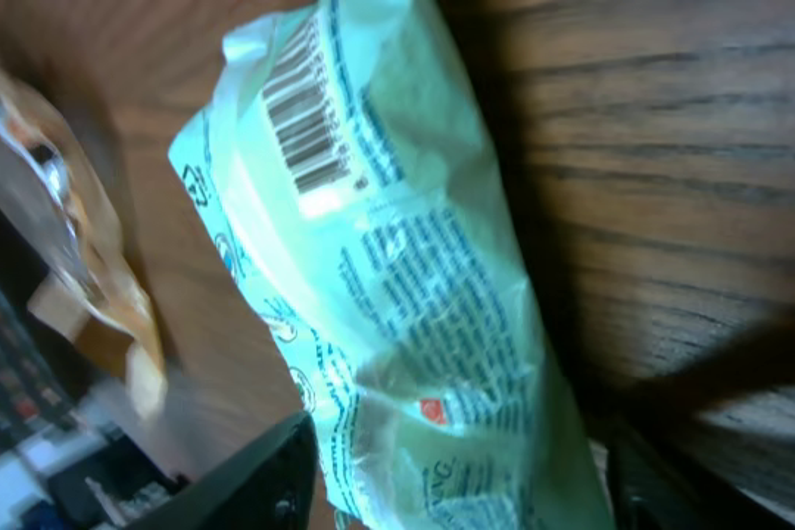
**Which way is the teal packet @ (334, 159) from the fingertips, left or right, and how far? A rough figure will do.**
0.02 metres to the left.

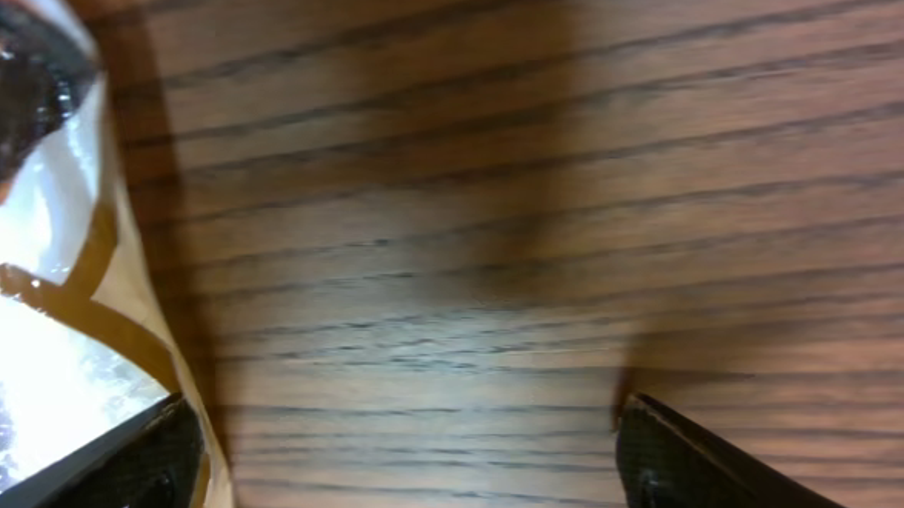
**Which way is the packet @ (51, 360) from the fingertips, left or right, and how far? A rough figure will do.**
0.06 metres to the left.

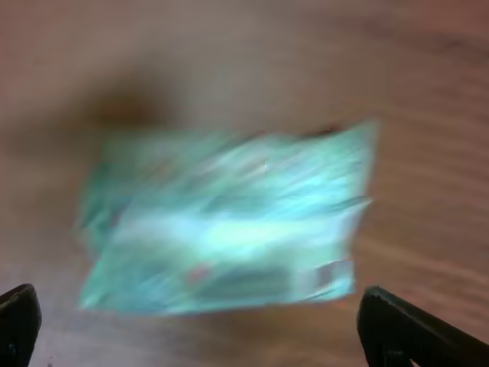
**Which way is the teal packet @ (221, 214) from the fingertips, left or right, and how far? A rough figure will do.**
0.01 metres to the right.

